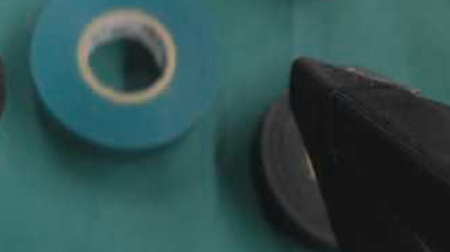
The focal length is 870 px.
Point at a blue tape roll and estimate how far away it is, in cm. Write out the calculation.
Location: (103, 7)
Endpoints: (30, 62), (218, 62)
Apparent size = 218 - 30 = 188 px
Physical size: about 7.1 cm
Distance = focal length * physical size / apparent size = 870 * 7.1 / 188 = 32.9 cm
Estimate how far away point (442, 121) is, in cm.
11.8
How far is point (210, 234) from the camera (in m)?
0.319
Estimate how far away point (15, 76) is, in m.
0.336
